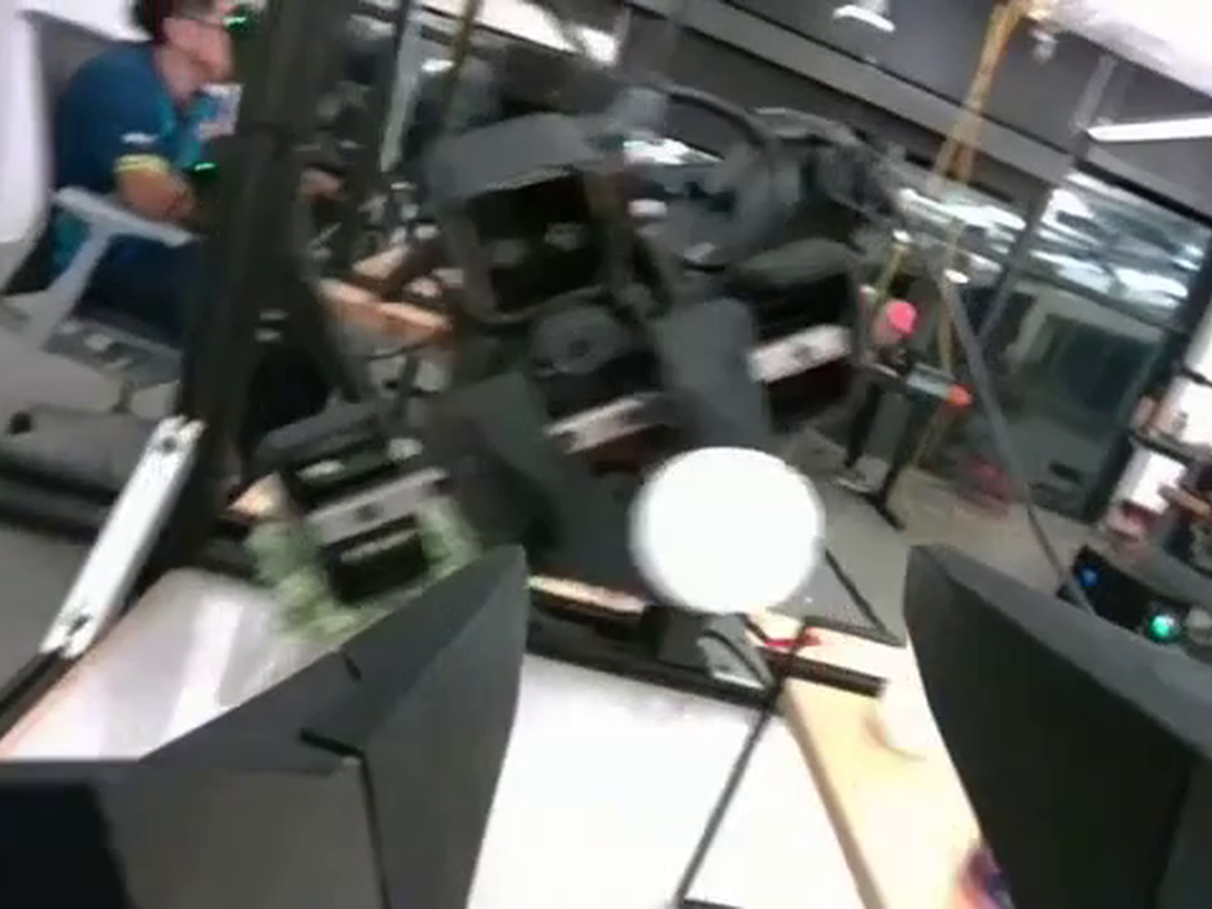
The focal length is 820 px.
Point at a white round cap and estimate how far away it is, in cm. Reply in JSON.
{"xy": [728, 518], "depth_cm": 17.4}
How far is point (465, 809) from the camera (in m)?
0.08
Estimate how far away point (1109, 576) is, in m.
3.28
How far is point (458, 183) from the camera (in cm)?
22.1
